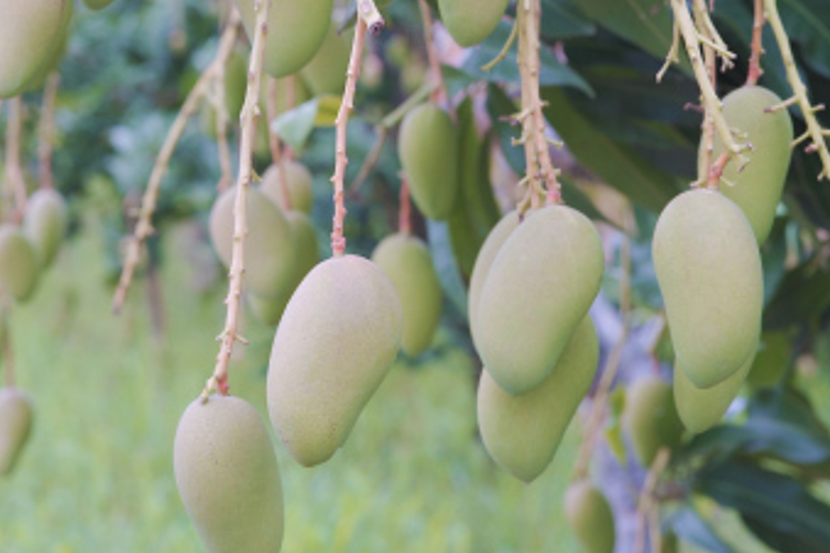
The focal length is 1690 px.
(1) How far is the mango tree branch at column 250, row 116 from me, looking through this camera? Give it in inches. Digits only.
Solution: 30.8
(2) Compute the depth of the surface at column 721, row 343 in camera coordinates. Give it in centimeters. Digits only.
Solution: 81.6
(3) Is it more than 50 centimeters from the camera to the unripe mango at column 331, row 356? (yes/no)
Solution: yes
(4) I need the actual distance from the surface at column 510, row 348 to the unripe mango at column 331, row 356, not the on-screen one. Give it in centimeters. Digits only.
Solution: 9.2
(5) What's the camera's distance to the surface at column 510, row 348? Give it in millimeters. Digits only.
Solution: 850
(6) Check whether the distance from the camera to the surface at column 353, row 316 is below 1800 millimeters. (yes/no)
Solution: yes
